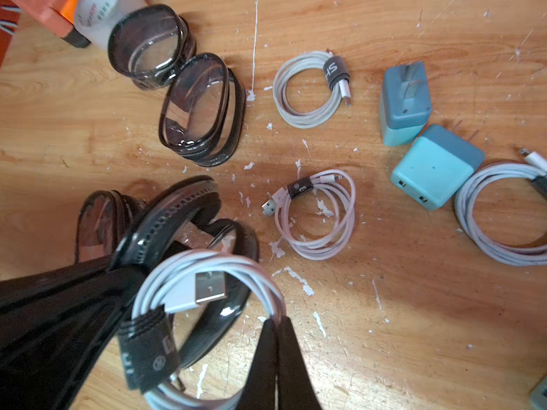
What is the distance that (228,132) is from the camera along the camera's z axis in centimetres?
23.4

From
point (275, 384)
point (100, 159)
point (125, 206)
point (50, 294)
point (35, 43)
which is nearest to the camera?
point (275, 384)

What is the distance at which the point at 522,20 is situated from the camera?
7.14 inches

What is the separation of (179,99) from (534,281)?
0.344 metres

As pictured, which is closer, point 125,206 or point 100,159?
point 125,206

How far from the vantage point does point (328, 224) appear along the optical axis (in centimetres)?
20.3

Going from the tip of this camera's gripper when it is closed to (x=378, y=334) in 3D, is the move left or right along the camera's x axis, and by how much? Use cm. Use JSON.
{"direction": "right", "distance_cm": 7.8}

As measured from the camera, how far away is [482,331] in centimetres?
15.7

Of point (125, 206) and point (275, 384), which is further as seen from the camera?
point (125, 206)

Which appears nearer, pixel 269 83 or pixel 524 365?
pixel 524 365

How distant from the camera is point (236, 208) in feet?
0.774

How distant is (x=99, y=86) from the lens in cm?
34.7

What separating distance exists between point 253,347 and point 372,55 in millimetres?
278

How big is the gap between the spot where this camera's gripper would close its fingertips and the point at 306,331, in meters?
0.112

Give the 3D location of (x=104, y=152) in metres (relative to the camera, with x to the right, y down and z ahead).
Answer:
(-0.230, -0.067, 0.316)

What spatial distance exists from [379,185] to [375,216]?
0.026 metres

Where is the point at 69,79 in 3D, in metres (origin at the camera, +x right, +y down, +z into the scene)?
(-0.331, -0.190, 0.375)

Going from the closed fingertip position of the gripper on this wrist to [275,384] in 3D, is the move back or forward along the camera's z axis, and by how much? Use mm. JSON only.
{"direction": "back", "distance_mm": 31}

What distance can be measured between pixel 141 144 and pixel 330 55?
0.806 feet

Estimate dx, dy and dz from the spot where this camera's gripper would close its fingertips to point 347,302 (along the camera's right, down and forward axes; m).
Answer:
(0.058, 0.025, 0.091)

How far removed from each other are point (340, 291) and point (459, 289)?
0.084 meters

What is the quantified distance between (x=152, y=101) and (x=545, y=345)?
0.426 m

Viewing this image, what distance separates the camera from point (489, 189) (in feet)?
0.556

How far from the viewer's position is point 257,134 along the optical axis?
244mm

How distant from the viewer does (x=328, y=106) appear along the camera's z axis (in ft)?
0.690

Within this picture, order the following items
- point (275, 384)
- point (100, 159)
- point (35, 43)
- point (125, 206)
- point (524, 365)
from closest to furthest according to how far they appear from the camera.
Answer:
point (275, 384) → point (524, 365) → point (125, 206) → point (100, 159) → point (35, 43)

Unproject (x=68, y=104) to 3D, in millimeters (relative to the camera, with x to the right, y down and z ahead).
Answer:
(-323, -149, 365)
